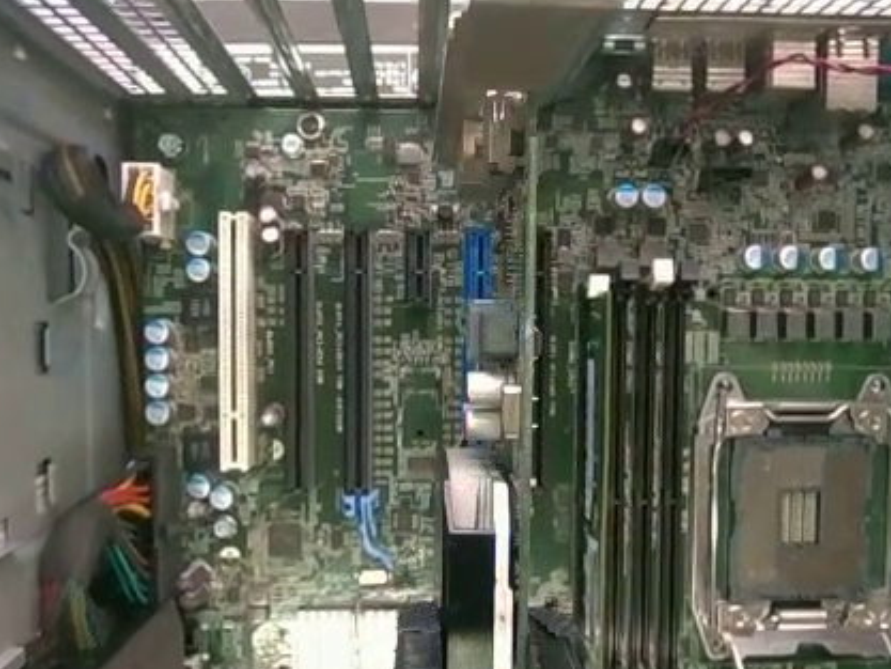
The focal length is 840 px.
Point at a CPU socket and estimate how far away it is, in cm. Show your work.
Location: (802, 552)
Endpoints: (803, 402), (803, 644)
Size in pixels = 644 − 402 = 242 px
Actual size ≈ 8.4 cm
Depth = focal length × actual size / size in pixels = 840 × 8.4 / 242 = 29.2 cm
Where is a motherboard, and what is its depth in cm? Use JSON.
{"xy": [736, 328], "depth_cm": 29.1}
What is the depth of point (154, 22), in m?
0.21
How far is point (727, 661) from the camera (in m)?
0.30
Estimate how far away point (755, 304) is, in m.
0.30
